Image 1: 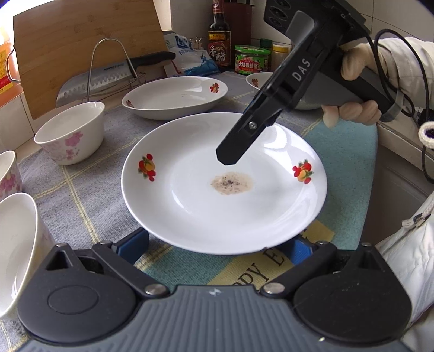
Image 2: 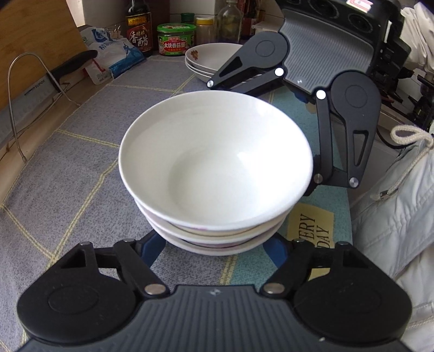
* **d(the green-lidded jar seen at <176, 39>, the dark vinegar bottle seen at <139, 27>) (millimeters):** 104
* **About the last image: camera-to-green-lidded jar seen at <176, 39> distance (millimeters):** 402
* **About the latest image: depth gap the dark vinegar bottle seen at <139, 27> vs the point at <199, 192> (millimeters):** 213
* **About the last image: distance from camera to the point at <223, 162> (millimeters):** 162
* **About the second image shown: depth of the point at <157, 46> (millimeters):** 467
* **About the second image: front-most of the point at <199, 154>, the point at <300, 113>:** point at <199, 154>
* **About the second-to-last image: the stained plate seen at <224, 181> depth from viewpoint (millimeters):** 190
